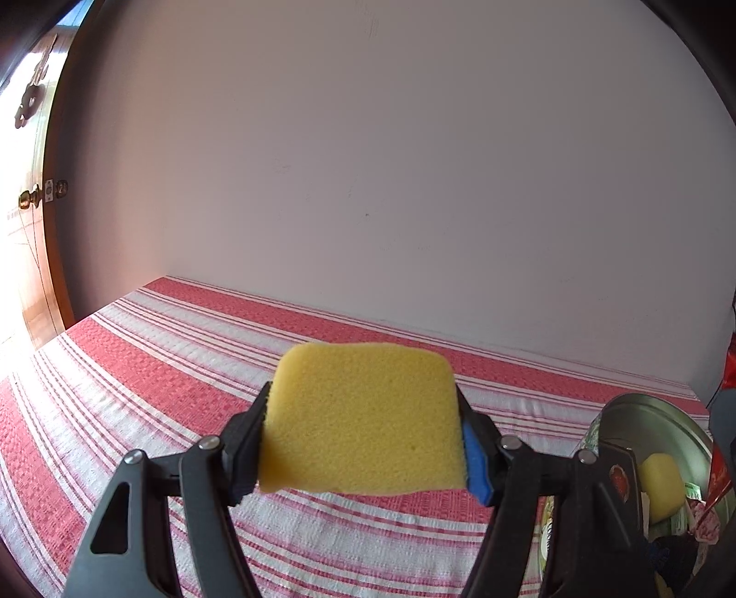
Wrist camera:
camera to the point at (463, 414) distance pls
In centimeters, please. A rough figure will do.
about 9 cm

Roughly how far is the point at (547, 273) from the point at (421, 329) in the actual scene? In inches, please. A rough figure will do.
about 9 in

